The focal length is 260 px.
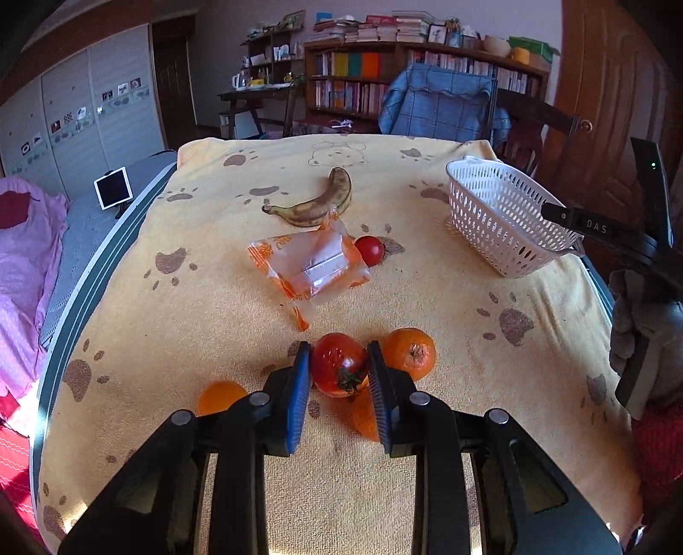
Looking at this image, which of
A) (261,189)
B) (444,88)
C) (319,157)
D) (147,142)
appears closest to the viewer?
(261,189)

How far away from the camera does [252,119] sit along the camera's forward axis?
2533 millimetres

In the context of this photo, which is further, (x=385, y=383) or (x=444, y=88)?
(x=444, y=88)

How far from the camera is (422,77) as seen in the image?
0.92 m

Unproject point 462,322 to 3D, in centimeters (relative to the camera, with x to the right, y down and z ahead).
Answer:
(11.0, 3.7, 21.5)

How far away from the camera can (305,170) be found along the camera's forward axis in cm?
38.4

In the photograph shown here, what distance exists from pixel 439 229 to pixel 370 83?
160.5cm

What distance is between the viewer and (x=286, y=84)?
154.3cm

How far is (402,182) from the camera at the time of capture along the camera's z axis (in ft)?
1.20

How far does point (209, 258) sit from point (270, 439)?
9.40 inches

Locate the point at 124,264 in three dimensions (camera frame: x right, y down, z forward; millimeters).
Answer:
(-255, -21, 234)

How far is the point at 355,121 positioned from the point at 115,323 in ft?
5.53

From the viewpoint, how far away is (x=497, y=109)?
0.79 metres

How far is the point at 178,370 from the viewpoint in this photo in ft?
0.57

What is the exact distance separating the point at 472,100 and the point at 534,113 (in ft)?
0.93

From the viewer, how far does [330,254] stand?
0.646 ft

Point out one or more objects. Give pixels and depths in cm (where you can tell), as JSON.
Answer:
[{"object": "clear orange-printed packet", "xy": [310, 265]}, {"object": "blue cover", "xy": [444, 103], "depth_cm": 93.9}, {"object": "small tomato", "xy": [369, 251], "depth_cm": 24.2}, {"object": "spotted banana", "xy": [318, 199], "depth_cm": 28.9}, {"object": "large red tomato", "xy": [337, 363], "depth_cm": 11.2}, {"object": "tablet", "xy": [112, 187]}]

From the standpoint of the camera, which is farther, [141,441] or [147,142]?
[147,142]
